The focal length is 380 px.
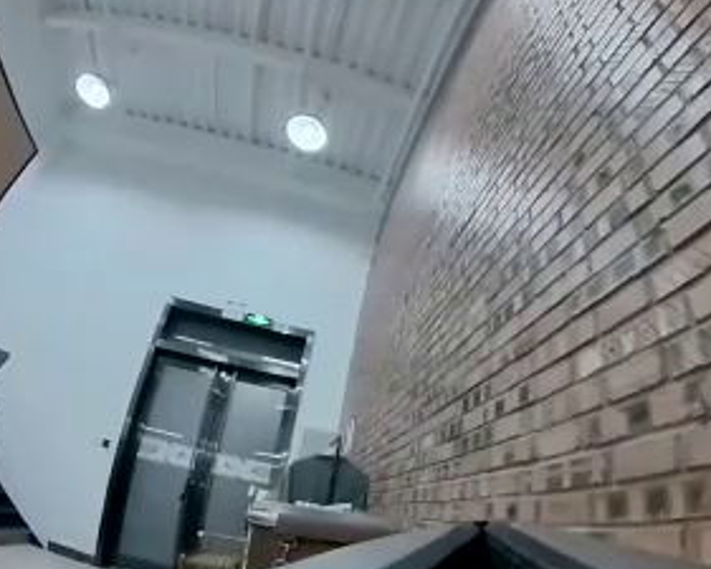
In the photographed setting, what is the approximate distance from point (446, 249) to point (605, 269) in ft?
3.773

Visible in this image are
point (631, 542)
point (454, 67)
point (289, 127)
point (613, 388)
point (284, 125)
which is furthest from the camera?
point (284, 125)

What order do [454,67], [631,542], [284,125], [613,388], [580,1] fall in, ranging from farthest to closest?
[284,125] > [454,67] > [580,1] > [613,388] > [631,542]

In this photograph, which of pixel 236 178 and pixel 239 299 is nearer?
pixel 239 299

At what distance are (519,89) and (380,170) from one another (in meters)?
4.929

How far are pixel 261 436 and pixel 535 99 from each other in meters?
4.409

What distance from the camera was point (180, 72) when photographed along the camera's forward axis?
5.254 m

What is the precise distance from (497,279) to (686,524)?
2.759 feet

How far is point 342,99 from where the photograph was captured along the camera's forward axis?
524.4 centimetres

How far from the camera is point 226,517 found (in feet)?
12.773

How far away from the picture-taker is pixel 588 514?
0.431 meters

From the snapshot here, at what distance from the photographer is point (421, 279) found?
6.793 ft

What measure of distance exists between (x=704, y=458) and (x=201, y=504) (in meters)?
4.790

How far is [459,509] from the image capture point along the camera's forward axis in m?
0.866

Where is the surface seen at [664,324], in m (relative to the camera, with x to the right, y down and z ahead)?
(0.418, 0.044, 0.409)

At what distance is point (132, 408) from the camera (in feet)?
13.926

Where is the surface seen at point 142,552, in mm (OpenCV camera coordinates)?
(-2517, 2746, 3554)

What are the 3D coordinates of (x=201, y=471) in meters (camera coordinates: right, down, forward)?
(-1.854, 2.038, 4.116)

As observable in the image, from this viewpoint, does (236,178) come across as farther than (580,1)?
Yes

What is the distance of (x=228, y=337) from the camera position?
4.966 meters

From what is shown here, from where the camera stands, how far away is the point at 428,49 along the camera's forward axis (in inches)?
174.14

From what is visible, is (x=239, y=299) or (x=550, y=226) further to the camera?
(x=239, y=299)

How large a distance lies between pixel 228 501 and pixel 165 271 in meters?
2.965
